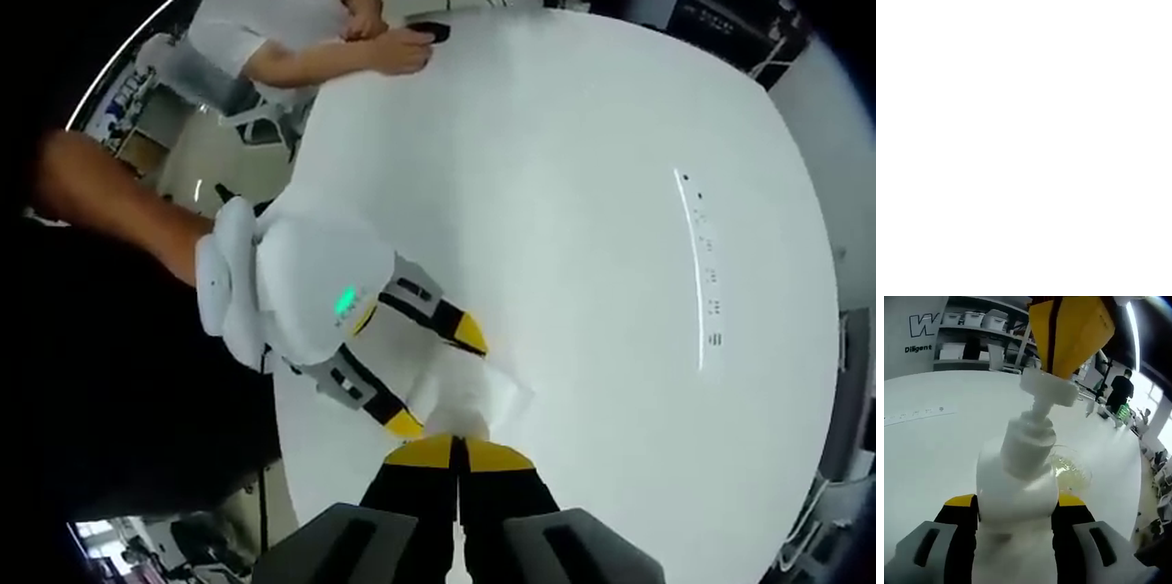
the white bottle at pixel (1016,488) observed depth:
7.6 cm.
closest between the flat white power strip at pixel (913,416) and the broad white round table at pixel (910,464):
The broad white round table.
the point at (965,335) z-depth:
155.3 cm.
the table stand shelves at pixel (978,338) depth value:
179.1 cm.
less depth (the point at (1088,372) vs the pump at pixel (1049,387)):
The pump at pixel (1049,387).
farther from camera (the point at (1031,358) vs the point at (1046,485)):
The point at (1031,358).
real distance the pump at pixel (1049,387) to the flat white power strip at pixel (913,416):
37.9 cm.
